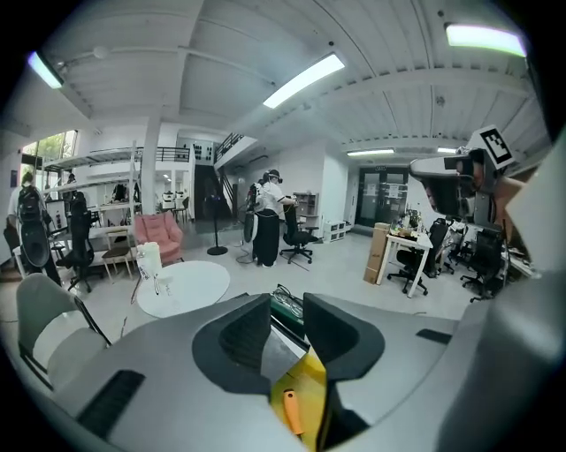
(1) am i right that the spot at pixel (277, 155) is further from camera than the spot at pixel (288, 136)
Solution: Yep.
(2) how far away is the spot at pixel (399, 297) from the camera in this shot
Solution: Approximately 1.35m.
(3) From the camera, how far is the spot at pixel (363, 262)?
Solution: Approximately 2.41m.
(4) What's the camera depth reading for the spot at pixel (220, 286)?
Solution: Approximately 0.62m.
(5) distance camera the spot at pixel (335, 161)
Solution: Approximately 3.57m.
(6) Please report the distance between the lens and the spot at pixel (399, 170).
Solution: Approximately 3.68m.
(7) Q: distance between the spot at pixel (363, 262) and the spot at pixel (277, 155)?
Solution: Approximately 4.24m.
